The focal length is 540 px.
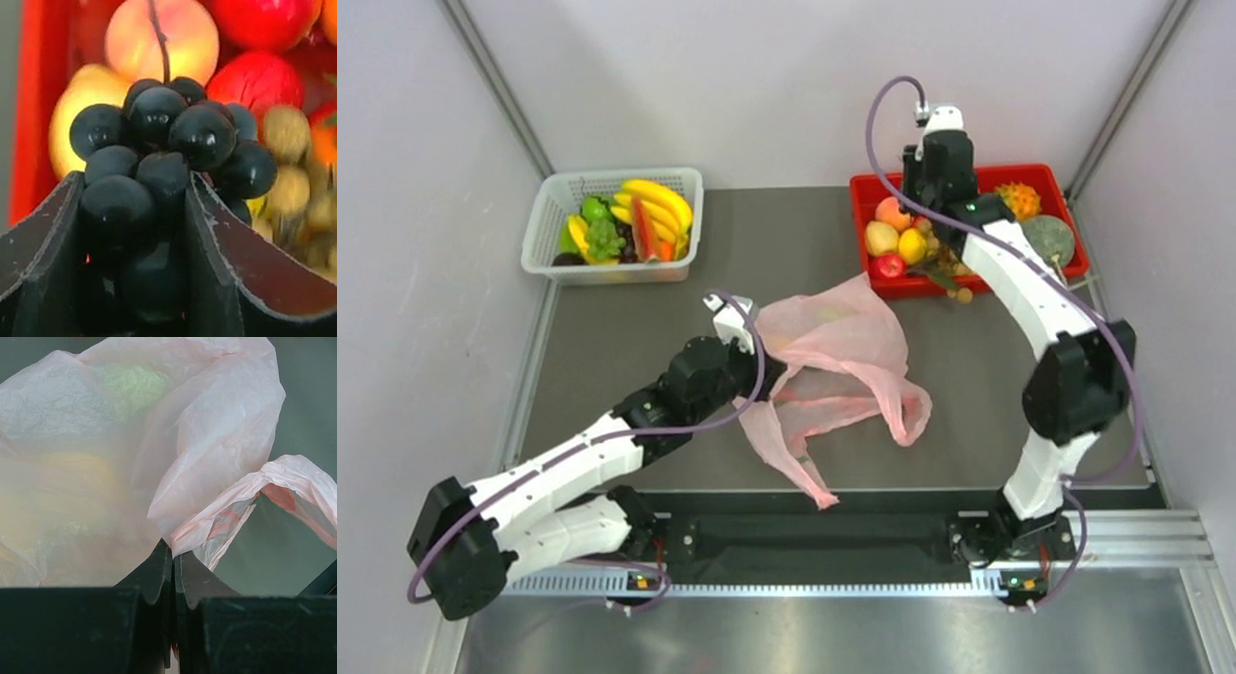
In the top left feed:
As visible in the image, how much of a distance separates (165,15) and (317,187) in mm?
148

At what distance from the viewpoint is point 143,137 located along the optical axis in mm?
152

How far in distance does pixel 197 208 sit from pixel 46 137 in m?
0.244

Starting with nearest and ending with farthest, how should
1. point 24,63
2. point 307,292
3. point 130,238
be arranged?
1. point 307,292
2. point 130,238
3. point 24,63

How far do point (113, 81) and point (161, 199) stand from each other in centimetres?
23.2

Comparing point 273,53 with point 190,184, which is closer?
point 190,184

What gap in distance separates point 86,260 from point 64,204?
0.017 metres

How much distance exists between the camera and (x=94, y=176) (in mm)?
136

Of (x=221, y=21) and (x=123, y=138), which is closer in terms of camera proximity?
(x=123, y=138)

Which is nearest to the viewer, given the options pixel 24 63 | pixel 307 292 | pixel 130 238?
pixel 307 292

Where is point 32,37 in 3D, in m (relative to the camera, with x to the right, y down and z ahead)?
(-0.087, -0.084, 0.334)

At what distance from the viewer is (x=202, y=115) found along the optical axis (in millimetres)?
144

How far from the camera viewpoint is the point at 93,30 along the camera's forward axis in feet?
1.311

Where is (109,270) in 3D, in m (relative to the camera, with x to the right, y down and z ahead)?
(-0.013, 0.023, 0.125)

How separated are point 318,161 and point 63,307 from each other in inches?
9.43

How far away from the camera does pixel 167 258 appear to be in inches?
4.86

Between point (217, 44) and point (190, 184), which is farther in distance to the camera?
point (217, 44)

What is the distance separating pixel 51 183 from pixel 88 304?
232mm

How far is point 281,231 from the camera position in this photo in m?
0.296

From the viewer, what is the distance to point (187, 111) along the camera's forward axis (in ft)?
0.484

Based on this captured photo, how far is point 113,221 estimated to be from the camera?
122 mm

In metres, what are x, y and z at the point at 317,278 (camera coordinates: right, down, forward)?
(0.022, 0.016, 0.083)

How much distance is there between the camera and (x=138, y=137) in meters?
0.153
